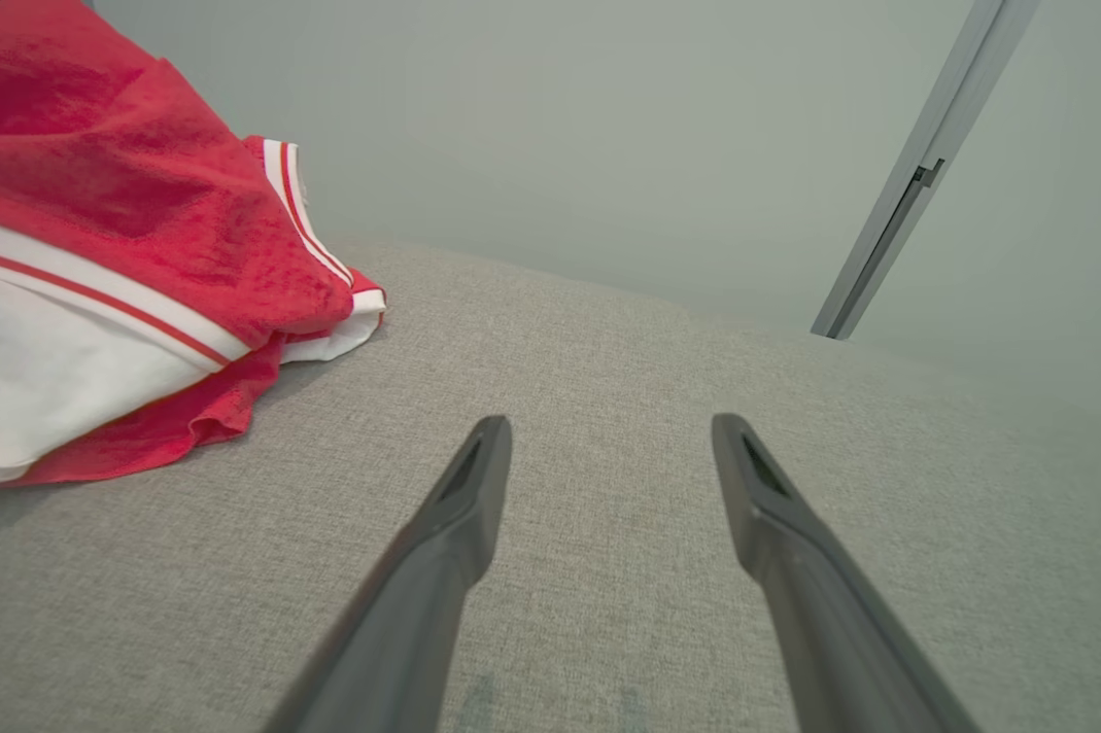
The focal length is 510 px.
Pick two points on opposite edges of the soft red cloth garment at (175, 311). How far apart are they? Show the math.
Real size: about 15.9 cm
Edges: (175, 70), (175, 459)
Apparent size = 459 - 70 = 389 px
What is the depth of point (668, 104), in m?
0.592
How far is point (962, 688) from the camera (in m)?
0.189
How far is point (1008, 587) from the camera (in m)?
0.234
